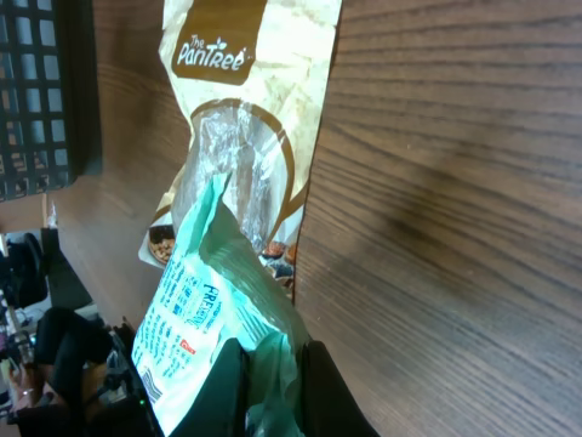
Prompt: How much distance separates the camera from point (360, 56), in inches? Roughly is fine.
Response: 8 in or so.

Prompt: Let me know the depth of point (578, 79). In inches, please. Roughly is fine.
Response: 5 in.

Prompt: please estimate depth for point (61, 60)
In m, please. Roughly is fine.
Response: Roughly 0.45 m.

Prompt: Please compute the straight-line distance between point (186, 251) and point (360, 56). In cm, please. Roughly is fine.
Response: It comes to 14 cm.

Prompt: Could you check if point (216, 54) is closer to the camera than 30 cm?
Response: Yes.

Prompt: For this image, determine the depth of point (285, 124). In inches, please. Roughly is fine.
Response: The camera is 9 in from point (285, 124).

